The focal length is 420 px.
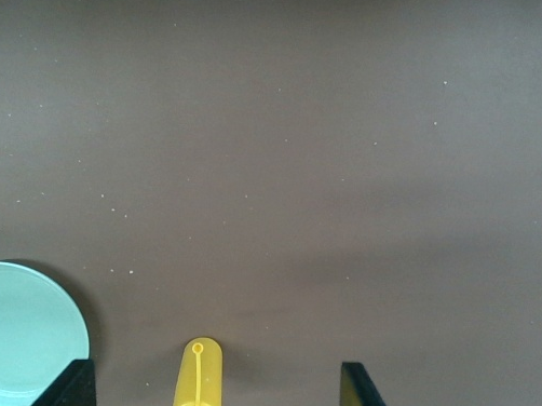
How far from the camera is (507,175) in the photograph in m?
0.51

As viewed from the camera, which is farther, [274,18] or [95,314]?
[95,314]

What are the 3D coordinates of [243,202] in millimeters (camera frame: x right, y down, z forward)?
(-32, 0, 486)

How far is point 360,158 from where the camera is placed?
0.49 metres

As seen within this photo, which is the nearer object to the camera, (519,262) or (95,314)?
(95,314)

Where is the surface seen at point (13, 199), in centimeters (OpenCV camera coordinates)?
(-29.6, -0.5, 46.4)

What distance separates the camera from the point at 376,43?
474mm

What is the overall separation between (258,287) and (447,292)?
0.23 meters

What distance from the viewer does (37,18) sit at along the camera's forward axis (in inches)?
17.36

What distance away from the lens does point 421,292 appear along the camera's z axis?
0.52 meters

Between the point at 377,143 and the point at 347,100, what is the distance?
0.06m

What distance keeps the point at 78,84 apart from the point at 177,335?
1.027 ft

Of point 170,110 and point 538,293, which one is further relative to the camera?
point 538,293

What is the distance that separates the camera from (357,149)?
1.604ft

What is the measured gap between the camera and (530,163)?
0.51 m

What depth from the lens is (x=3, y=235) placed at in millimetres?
469

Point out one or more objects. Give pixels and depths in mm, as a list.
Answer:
- mint-green plate (1, 336): 478 mm
- yellow squeeze bottle (198, 395): 383 mm

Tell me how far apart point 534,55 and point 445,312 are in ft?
1.04
